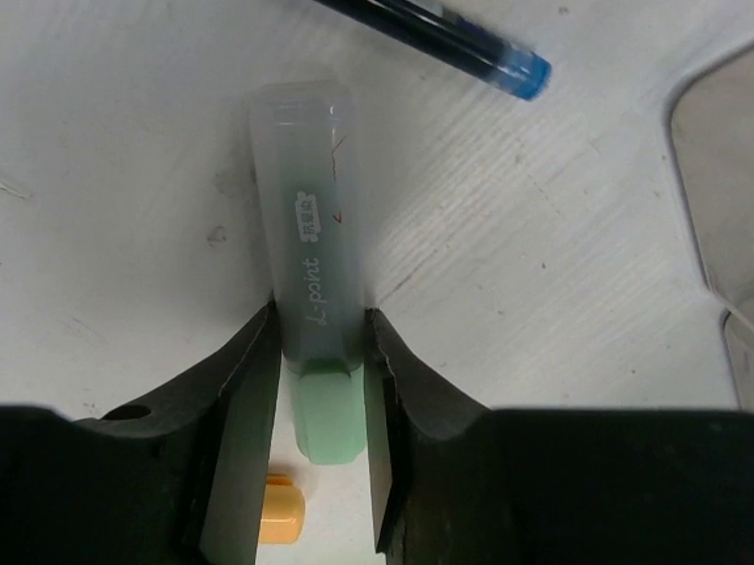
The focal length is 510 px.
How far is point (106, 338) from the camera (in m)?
0.147
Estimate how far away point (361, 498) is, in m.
0.203
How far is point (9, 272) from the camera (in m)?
0.133
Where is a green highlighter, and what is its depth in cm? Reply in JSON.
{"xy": [301, 122], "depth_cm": 10.7}
